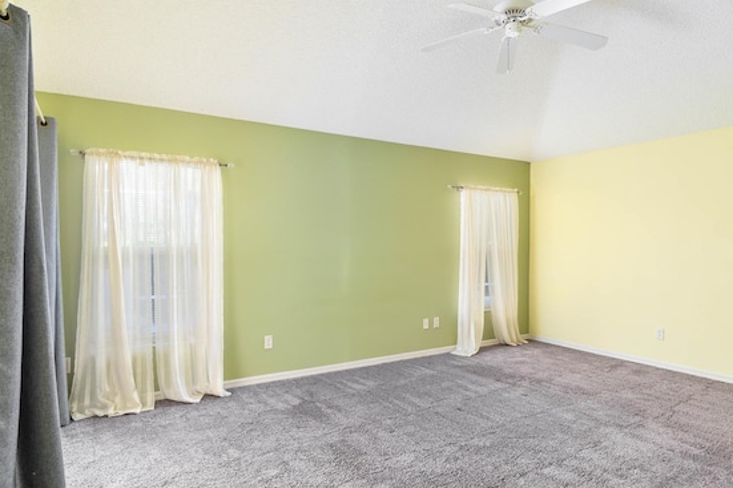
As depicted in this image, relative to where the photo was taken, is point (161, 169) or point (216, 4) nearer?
point (216, 4)

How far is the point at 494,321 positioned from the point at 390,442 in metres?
3.19

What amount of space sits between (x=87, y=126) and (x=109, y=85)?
372 mm

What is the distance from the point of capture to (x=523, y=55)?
3.92 m

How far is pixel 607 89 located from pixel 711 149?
4.06 ft

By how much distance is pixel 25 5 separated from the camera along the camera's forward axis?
2.90 m

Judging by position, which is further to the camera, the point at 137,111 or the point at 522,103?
the point at 522,103

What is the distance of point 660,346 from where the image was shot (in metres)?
4.85

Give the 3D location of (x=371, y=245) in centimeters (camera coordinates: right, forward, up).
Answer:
(6, 501, -2)

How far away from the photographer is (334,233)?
477cm

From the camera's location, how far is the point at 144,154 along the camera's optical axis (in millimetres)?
3827

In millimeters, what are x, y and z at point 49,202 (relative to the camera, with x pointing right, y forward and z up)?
(-2033, 3118, 262)

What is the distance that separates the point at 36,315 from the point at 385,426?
238 centimetres

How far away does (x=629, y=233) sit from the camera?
16.9 feet

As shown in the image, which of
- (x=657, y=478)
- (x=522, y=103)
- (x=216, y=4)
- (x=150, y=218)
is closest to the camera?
(x=657, y=478)

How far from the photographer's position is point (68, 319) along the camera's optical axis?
3632 mm

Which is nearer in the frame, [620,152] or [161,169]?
[161,169]

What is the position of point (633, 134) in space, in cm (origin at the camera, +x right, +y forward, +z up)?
(278, 490, 113)

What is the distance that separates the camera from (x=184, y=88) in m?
3.79

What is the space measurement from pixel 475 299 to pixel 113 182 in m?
3.90

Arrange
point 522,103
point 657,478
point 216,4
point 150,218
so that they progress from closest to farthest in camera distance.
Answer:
point 657,478 → point 216,4 → point 150,218 → point 522,103

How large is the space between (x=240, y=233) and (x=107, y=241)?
1.04m

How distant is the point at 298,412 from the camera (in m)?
3.56
